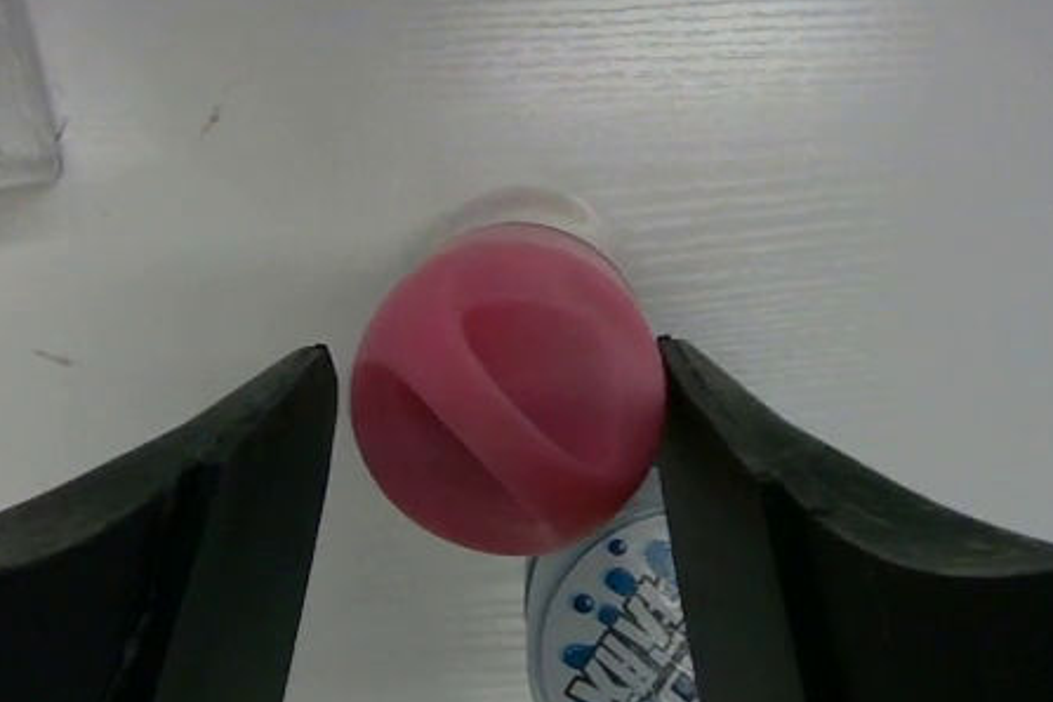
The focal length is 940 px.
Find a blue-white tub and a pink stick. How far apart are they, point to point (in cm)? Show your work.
Blue-white tub: pixel (613, 686), depth ≈ 18.4 cm
Pink stick: pixel (517, 404), depth ≈ 11.9 cm
Gap in the image plane ≈ 7.0 cm
Depth gap = 18.4 − 11.9 = 6.5 cm
Straight-line distance = √(gap in the image plane² + depth gap²) = √(7.0² + 6.5²) = 9.6 cm
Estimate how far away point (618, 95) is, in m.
0.243
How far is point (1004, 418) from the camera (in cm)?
25.1
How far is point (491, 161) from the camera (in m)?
0.244
